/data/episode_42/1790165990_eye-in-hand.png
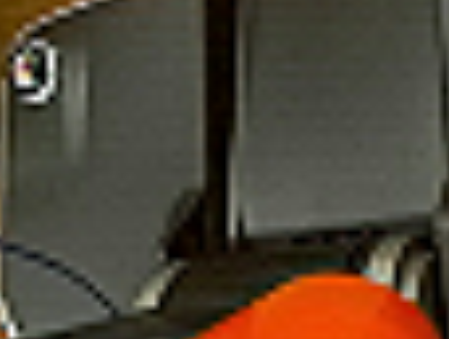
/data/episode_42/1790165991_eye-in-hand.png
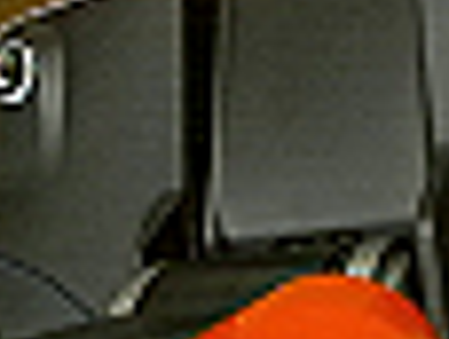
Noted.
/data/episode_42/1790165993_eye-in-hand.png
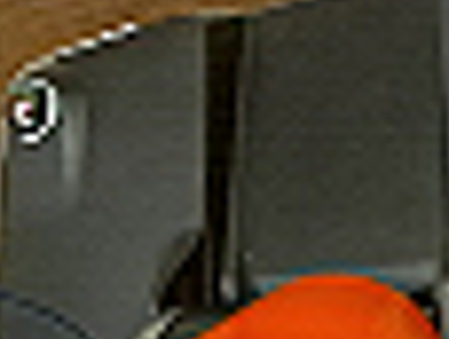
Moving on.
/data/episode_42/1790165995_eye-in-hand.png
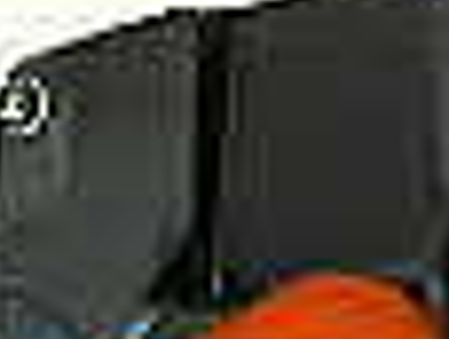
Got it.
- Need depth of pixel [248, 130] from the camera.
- 0.574 m
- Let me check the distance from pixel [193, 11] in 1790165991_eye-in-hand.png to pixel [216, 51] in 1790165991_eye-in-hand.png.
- 0.035 m
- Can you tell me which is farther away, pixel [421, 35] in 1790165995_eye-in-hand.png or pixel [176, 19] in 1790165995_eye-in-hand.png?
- pixel [176, 19] in 1790165995_eye-in-hand.png
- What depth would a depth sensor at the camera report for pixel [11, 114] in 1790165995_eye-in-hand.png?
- 0.659 m
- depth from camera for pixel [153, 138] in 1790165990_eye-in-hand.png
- 0.586 m
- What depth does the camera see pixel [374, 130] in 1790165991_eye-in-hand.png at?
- 0.490 m
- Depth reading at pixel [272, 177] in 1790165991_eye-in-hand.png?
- 0.537 m
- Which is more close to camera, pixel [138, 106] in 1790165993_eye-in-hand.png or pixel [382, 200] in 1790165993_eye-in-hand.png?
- pixel [382, 200] in 1790165993_eye-in-hand.png
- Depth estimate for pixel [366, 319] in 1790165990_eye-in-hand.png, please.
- 0.139 m
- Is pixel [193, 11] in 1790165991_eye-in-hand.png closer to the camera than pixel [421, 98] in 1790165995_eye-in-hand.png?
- no
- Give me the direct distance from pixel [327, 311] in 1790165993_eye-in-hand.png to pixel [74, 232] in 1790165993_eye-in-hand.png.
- 0.481 m
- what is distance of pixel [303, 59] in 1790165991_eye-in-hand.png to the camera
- 0.547 m
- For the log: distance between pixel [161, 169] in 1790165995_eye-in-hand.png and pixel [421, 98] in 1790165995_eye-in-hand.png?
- 0.208 m
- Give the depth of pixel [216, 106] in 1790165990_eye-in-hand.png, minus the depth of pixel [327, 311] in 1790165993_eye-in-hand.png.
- 0.411 m
